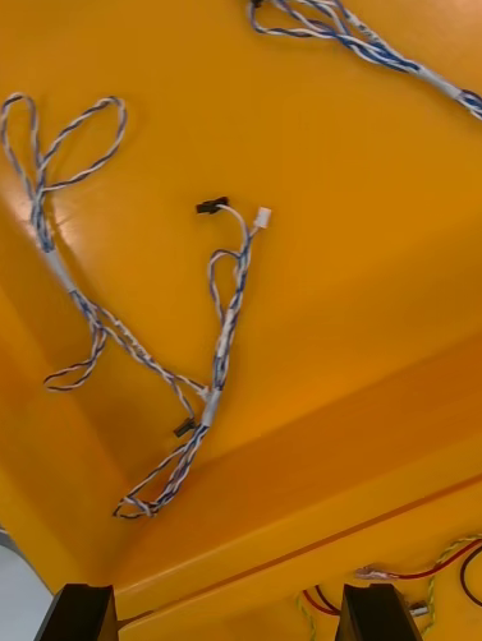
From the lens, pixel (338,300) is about 0.226 metres away.
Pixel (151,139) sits 0.213 metres from the camera.
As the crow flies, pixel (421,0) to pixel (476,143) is 0.057 metres.
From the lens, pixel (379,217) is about 0.216 metres away.
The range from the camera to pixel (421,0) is 0.197 metres.
